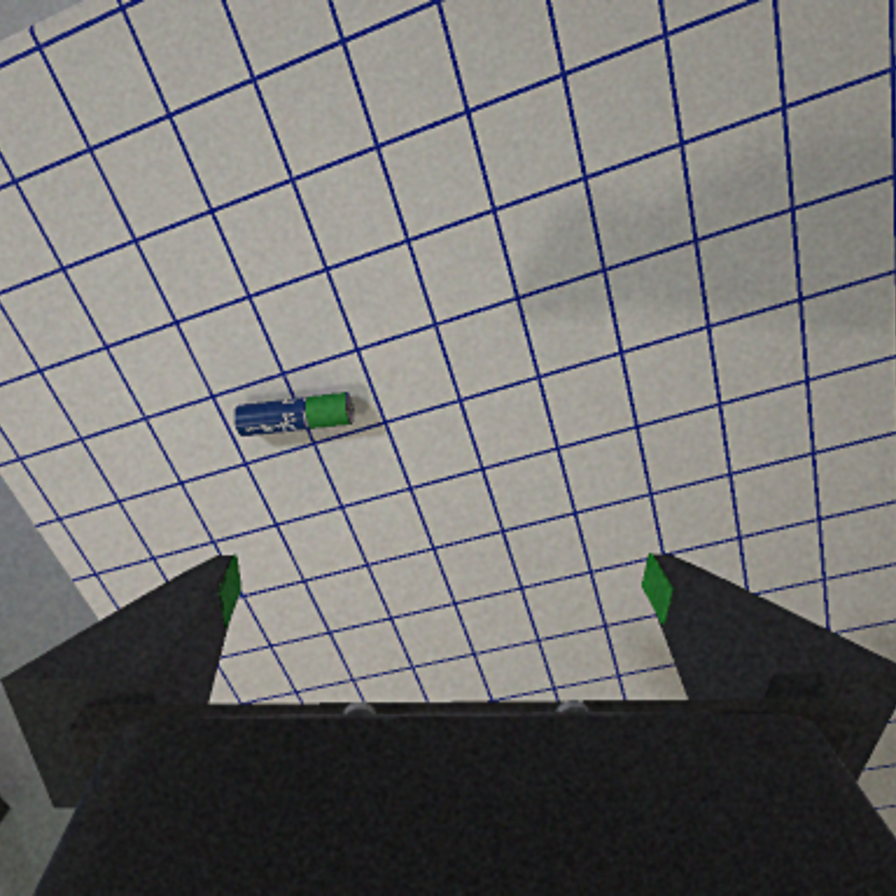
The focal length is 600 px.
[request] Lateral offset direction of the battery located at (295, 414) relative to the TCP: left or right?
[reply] left
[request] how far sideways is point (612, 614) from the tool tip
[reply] right 4 in
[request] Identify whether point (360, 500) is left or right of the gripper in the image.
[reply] left
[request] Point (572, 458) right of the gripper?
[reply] yes
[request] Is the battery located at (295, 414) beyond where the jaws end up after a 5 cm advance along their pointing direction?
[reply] yes
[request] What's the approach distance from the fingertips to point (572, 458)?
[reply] 5 in
